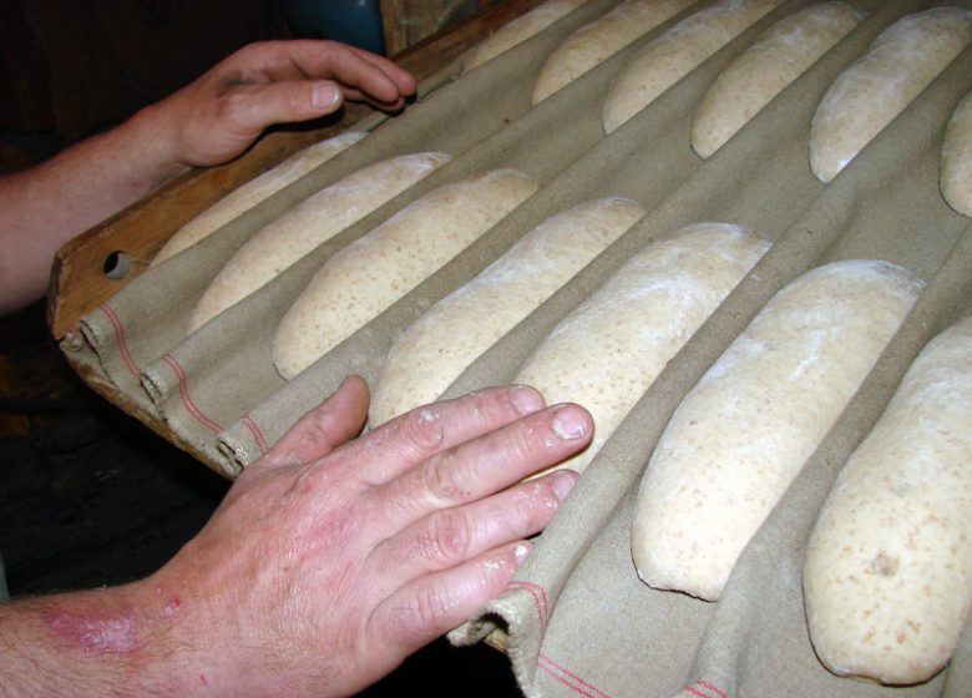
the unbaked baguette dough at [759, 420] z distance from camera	590 mm
